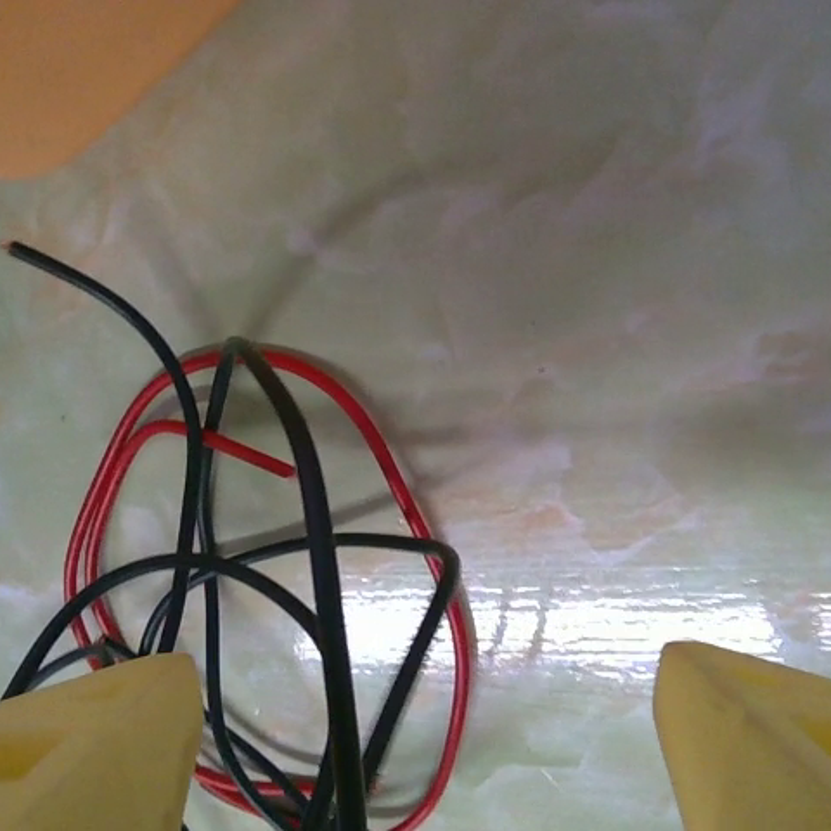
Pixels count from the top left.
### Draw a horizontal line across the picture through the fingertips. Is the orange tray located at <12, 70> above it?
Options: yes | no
yes

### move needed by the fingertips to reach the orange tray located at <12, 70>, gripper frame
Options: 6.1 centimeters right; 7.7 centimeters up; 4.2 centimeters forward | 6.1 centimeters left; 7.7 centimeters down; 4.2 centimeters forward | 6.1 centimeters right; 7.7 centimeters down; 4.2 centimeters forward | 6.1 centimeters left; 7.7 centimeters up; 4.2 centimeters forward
6.1 centimeters left; 7.7 centimeters up; 4.2 centimeters forward

